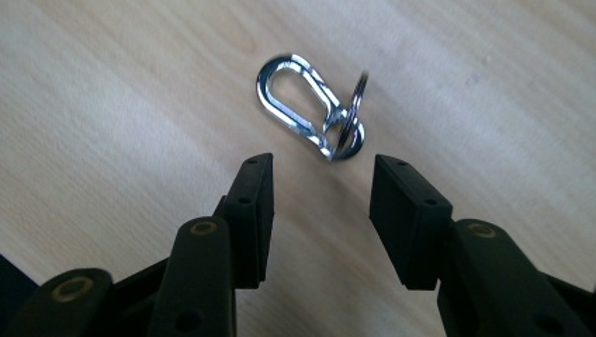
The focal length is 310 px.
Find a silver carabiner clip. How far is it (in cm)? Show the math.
Location: (342, 117)
Edge pixels: (257, 92), (357, 119)
Apparent size = √((357 − 257)² + (119 − 92)²) = 104 px
Physical size ≈ 4.1 cm
Depth = focal length × physical size ÷ apparent size = 310 × 4.1 ÷ 104 = 12.2 cm
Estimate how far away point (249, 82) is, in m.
0.122
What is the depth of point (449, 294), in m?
0.068
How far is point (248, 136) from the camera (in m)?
0.123
